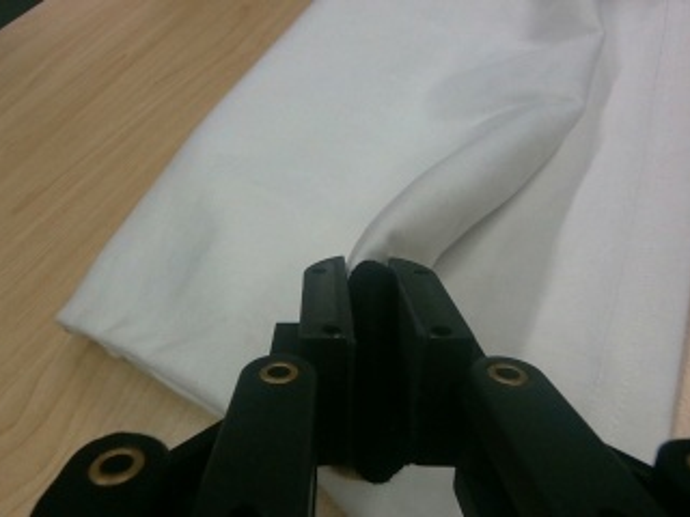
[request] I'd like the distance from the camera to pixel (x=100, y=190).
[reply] 239 mm
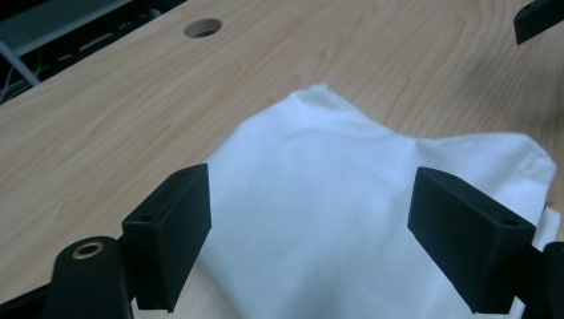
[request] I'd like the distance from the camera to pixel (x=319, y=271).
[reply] 148 mm
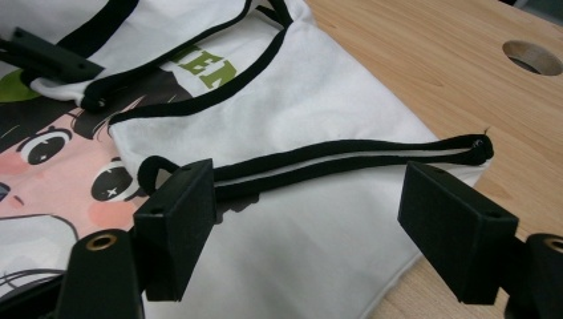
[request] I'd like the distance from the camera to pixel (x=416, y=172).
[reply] 91 mm
